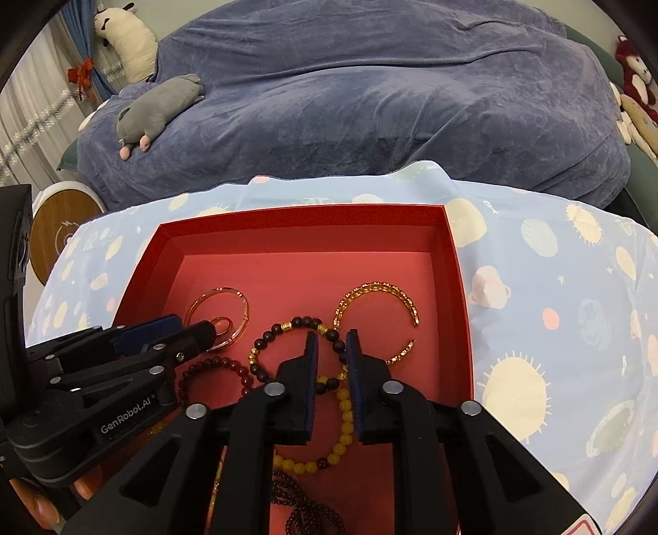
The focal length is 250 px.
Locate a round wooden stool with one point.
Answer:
(54, 238)

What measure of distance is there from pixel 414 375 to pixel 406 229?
99 mm

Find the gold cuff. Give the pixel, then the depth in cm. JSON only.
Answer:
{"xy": [382, 288], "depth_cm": 17.8}

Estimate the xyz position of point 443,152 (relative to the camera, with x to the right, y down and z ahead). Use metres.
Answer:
(0.294, -0.323, 0.558)

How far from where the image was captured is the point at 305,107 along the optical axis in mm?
551

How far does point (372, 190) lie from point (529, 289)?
0.172 m

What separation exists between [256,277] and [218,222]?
0.056 meters

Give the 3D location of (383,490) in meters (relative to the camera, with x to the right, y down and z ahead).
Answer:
(0.031, 0.125, 0.108)

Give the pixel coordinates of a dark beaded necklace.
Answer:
(300, 502)

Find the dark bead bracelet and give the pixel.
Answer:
(267, 336)

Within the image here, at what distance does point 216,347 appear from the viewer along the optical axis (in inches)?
6.77

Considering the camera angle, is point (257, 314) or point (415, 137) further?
point (415, 137)

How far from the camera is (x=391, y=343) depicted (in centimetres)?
15.8

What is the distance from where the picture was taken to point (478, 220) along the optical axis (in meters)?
0.182

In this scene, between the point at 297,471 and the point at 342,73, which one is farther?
the point at 342,73

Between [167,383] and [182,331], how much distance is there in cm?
5.3

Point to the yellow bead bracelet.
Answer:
[345, 428]

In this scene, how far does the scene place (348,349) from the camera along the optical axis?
0.108 meters

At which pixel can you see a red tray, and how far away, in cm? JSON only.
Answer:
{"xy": [452, 255], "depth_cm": 13.2}

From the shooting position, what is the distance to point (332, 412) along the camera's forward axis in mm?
140

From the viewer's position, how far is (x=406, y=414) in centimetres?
6.6

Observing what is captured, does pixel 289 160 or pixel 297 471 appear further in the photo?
pixel 289 160

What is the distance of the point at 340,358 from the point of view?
15.6 centimetres
